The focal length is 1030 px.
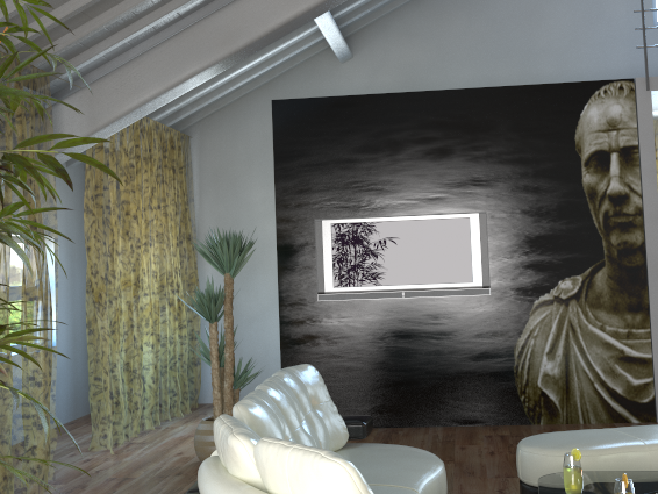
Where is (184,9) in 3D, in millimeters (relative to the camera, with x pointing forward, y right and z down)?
(7131, -1014, -1659)

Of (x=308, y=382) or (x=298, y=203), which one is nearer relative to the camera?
(x=308, y=382)

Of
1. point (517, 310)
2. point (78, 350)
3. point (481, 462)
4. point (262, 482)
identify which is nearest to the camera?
point (262, 482)

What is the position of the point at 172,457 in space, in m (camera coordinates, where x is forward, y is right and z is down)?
(7.18, -1.07, 1.44)

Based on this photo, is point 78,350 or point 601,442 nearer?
point 601,442

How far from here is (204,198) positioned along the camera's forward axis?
9.98 meters

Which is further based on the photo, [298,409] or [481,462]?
[481,462]

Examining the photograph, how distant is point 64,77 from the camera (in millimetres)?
7013

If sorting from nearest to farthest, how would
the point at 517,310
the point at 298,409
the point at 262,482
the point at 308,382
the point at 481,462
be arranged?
the point at 262,482
the point at 298,409
the point at 308,382
the point at 481,462
the point at 517,310

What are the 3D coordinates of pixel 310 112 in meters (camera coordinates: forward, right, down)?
(8.16, -0.14, -1.07)

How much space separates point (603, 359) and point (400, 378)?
155cm

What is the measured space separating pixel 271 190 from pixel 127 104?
10.9ft

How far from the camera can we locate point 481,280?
26.0 ft

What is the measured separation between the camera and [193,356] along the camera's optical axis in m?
20.4

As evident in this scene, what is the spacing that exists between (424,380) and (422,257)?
947 millimetres

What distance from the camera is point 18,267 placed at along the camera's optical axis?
10.7 metres

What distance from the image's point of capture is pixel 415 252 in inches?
314

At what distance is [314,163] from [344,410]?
1.95 m

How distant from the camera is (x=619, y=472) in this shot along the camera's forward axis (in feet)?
15.1

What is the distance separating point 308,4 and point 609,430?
318 cm

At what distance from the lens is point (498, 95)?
7970 millimetres

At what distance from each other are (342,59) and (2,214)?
7.25 metres

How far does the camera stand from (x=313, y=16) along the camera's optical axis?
676 cm
